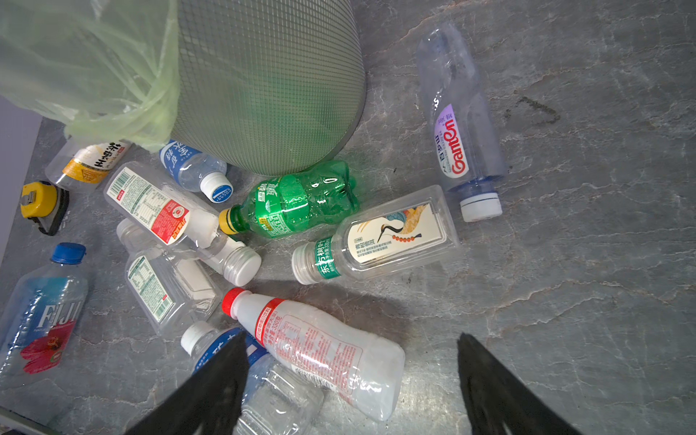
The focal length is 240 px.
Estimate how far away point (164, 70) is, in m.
0.12
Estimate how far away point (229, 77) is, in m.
0.16
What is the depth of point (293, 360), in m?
0.22
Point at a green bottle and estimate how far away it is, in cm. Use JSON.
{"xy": [291, 203], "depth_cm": 24.3}
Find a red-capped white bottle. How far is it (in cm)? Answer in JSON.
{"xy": [351, 361], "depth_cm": 20.1}
